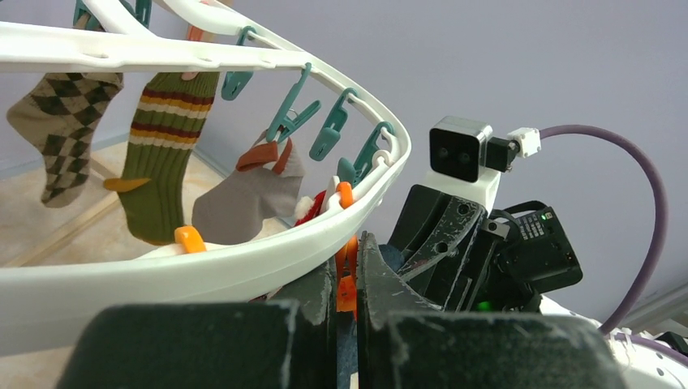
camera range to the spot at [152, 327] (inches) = 1.3
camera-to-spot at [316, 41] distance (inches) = 25.4
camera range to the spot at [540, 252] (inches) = 11.3
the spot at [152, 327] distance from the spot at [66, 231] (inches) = 25.4
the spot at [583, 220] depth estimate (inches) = 23.9
